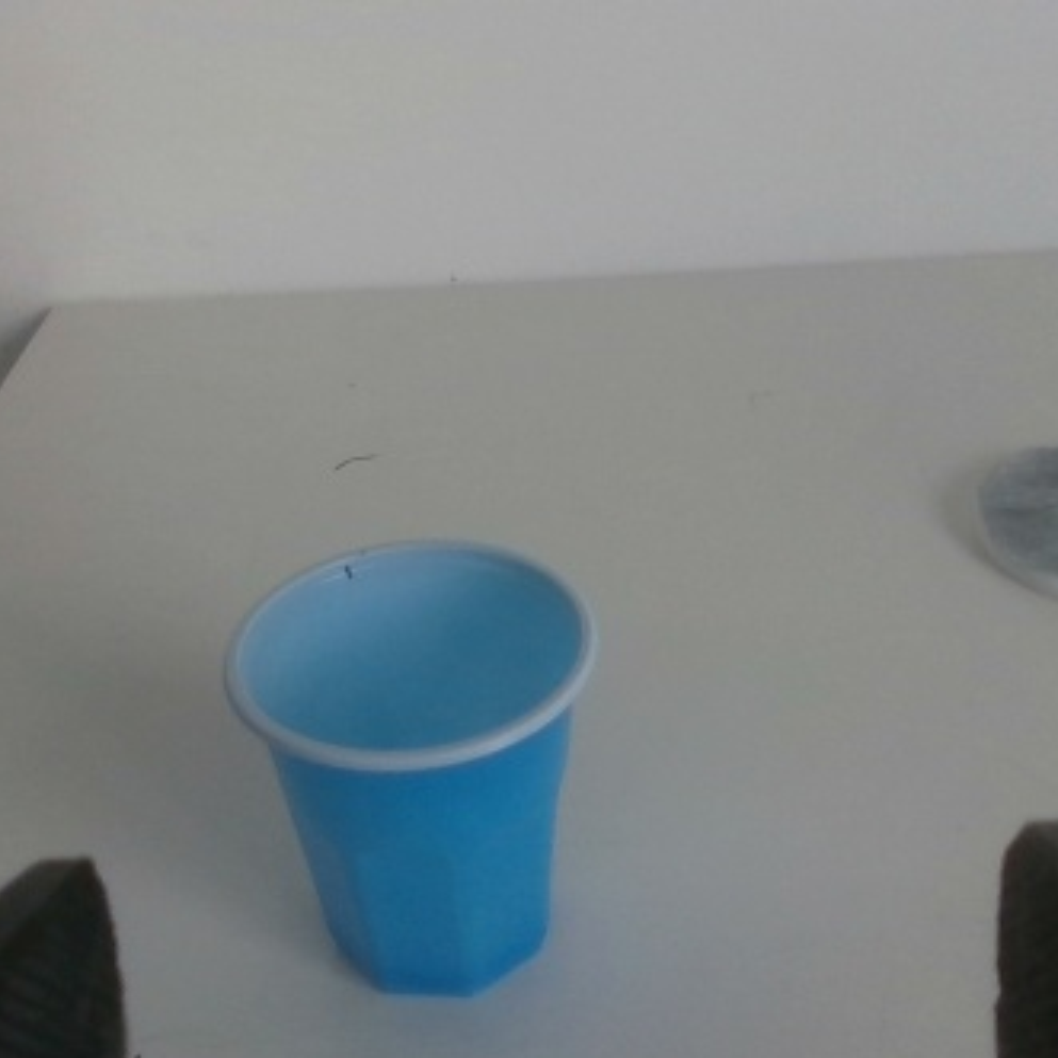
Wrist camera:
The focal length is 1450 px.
Question: Teleop here, how wide is the cup so I can set the jaws? No need to be exact. Reply in plain English.
Answer: From the image, the width of the cup is estimated at 61 millimetres.

Question: Please estimate the real-world length of the cup, taking its longest visible dimension. No need to be exact. Reply in plain English.
Answer: The maximum extent of the cup is roughly 93 millimetres.

